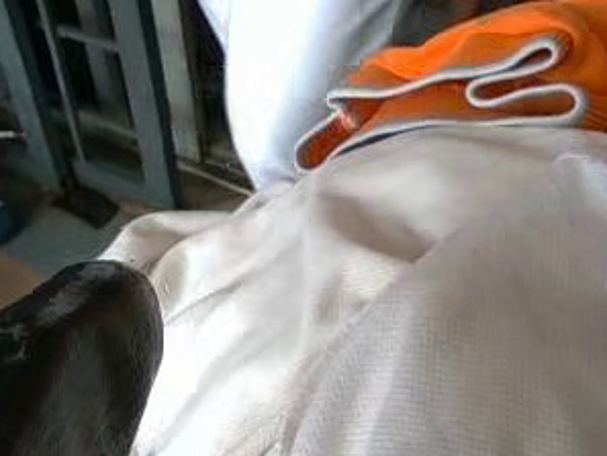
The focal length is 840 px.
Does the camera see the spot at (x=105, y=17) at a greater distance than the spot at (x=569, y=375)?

yes

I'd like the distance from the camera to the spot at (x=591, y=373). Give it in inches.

5.0 inches

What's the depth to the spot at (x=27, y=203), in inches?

48.8 inches

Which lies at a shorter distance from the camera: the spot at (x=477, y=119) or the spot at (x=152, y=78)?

the spot at (x=477, y=119)

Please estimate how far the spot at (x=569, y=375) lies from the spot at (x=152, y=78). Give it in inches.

39.0 inches

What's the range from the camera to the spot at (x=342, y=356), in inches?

5.6 inches

